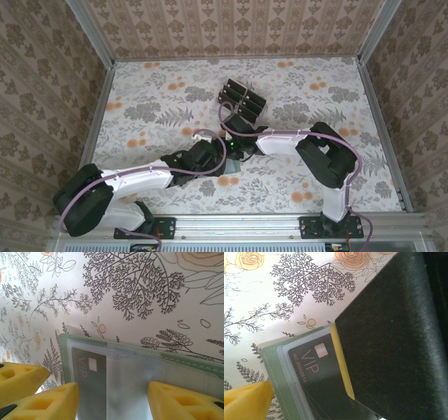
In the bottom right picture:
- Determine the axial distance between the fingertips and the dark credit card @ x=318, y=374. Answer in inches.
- Close to 0.8 inches.
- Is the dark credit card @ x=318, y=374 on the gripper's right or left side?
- The answer is left.
